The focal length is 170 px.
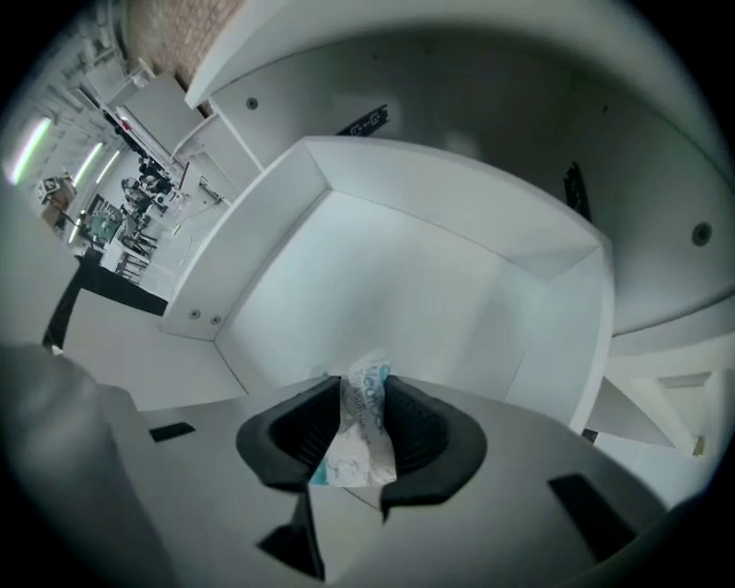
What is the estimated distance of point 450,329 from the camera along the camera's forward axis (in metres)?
0.225

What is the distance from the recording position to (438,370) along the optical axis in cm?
21.2

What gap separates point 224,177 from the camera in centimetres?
48.8

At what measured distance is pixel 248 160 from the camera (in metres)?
0.505

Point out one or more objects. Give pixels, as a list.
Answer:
- open white drawer (391, 265)

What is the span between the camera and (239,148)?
0.450m

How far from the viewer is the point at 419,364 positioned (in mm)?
221
